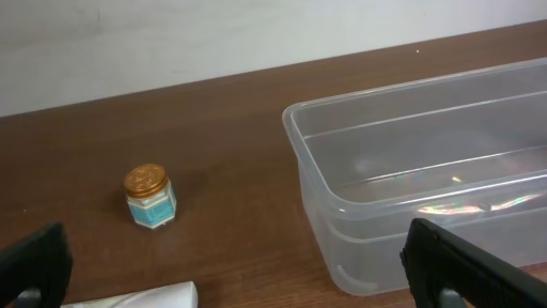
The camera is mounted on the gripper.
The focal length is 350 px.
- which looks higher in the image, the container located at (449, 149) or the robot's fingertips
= the container located at (449, 149)
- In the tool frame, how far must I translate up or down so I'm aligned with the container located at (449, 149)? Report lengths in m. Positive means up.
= -0.108
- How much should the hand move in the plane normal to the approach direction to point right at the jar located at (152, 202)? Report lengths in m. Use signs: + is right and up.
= [-0.080, -0.137]
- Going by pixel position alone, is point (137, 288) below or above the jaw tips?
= below
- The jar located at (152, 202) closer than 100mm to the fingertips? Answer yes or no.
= no
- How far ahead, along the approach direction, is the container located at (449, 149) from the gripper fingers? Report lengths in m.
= 0.223
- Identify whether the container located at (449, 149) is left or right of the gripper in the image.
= right
